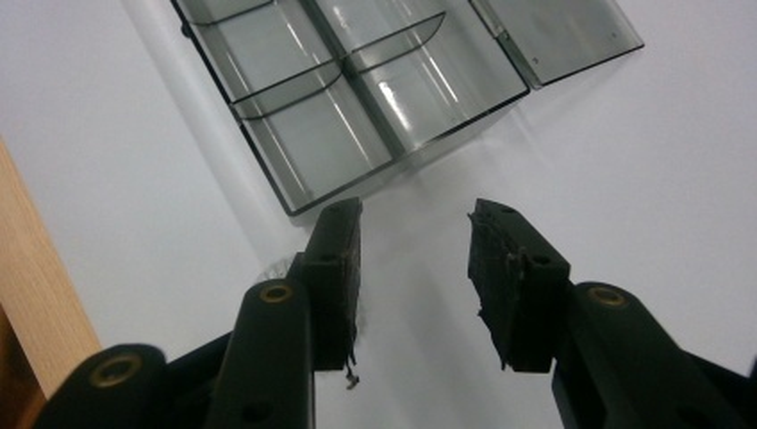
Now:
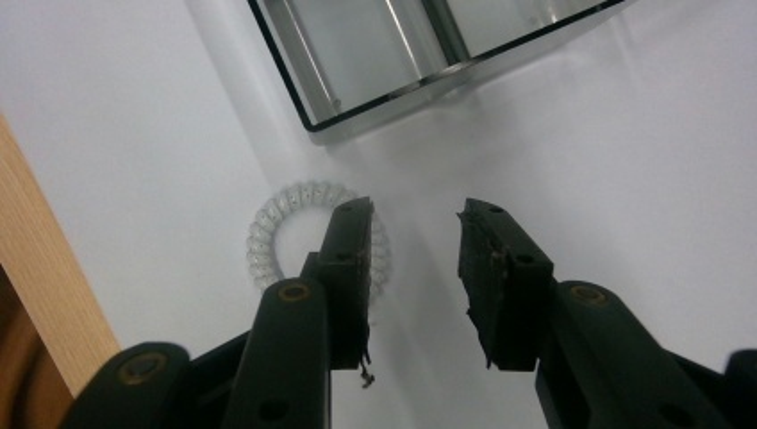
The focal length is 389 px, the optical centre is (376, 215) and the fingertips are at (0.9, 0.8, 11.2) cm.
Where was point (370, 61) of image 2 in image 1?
[333, 160]
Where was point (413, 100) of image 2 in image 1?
[369, 186]
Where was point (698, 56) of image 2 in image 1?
[583, 131]
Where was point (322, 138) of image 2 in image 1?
[300, 221]
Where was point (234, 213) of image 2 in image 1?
[231, 287]
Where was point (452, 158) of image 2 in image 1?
[407, 226]
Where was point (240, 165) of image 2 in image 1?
[235, 248]
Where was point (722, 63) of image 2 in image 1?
[601, 135]
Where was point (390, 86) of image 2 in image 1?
[350, 177]
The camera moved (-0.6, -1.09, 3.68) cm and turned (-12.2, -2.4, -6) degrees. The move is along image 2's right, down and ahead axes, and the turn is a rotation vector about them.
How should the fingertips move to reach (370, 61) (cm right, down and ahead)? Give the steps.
In image 1: (333, 160)
Lens distortion: small, but the parallax is too slight for a reliable depth
Depth by eye ≈ 15.3 cm
Right of the camera = (x − centre x) × depth ÷ focal length = (370 − 376) × 15.3 ÷ 389 = -0.2 cm
Down from the camera = (y − centre y) × depth ÷ focal length = (61 − 215) × 15.3 ÷ 389 = -6.1 cm
Offset = (right, down, depth) − fingertips = (-0.2, -6.1, 15.3) − (0.9, 0.8, 11.2) = (-1.1, -6.9, 4.1) cm
Would closing now pinch that exact spot? no
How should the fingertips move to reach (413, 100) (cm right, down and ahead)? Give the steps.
In image 1: (369, 186)
Lens distortion: small
Without the rotation = (369, 186) rotated by (12.2, 2.4, 6) degrees = (393, 100)
Disparity in x = 393 − 413 = -20 px
Pixels from centre = 393 − 376 = 17 px
Depth = (focal length × move right − pixels from centre × move ahead) ÷ disparity = (389 × (-0.6) − 17 × 3.68) ÷ (-20) = (-233.4 − 62.56) ÷ (-20) = -295.96 ÷ (-20) = 14.8 cm
Right of the camera = (x − centre x) × depth ÷ focal length = (413 − 376) × 14.8 ÷ 389 = 1.4 cm
Down from the camera = (y − centre y) × depth ÷ focal length = (100 − 215) × 14.8 ÷ 389 = -4.4 cm
Offset = (right, down, depth) − fingertips = (1.4, -4.4, 14.8) − (0.9, 0.8, 11.2) = (0.5, -5.2, 3.6) cm
Would closing now pinch that exact spot? no
